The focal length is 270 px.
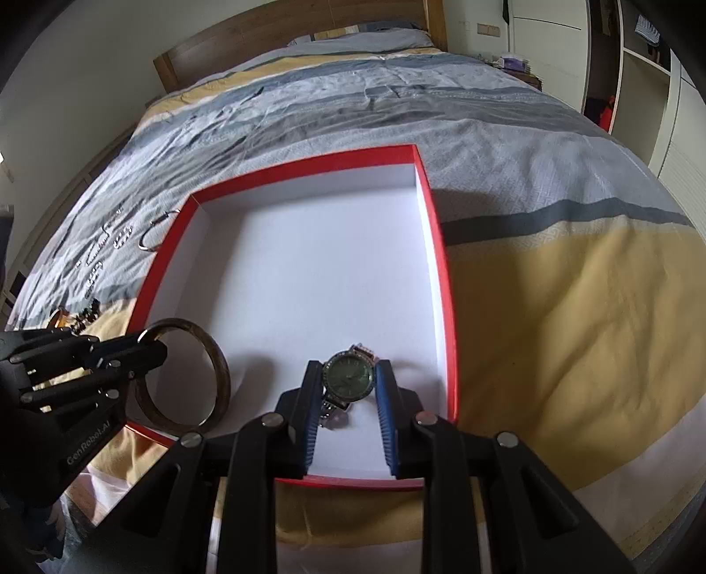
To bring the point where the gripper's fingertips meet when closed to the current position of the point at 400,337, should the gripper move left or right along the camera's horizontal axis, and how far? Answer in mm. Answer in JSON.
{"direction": "right", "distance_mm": 27}

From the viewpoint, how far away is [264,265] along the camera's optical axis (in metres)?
0.192

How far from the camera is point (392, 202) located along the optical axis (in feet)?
0.657

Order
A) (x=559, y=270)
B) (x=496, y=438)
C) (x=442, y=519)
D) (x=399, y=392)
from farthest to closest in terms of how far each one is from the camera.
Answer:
(x=559, y=270)
(x=399, y=392)
(x=496, y=438)
(x=442, y=519)

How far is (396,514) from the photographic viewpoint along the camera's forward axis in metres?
0.094

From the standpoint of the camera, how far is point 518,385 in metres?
0.116

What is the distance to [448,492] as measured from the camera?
1.86 inches

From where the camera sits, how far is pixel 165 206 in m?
0.297

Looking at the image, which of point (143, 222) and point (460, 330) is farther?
point (143, 222)

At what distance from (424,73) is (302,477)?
81.5 cm

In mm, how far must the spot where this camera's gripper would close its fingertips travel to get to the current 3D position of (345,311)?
42

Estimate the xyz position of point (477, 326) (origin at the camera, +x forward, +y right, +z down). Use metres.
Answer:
(0.139, 0.071, 0.016)

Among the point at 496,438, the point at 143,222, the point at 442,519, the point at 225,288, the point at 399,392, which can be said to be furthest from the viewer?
the point at 143,222

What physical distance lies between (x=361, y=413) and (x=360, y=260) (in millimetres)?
97

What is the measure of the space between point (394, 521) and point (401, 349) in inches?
3.54

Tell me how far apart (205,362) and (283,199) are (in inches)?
5.95

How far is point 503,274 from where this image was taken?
151 millimetres

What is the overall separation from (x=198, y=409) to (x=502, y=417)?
0.175 m

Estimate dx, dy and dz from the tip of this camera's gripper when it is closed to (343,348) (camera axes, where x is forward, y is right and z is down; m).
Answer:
(0.019, -0.005, -0.008)

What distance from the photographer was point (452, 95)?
0.365 meters

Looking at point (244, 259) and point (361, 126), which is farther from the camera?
point (361, 126)

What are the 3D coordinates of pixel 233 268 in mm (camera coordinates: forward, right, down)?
(198, -91, -22)

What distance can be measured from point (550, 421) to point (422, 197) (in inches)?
6.13

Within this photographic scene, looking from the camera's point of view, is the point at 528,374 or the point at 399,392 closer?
the point at 399,392

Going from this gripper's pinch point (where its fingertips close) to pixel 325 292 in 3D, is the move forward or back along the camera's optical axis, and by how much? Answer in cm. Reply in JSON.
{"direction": "forward", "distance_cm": 4.0}

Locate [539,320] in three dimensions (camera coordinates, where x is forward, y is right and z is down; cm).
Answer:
(13.1, 11.2, 1.4)

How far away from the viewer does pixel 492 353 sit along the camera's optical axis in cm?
12.9
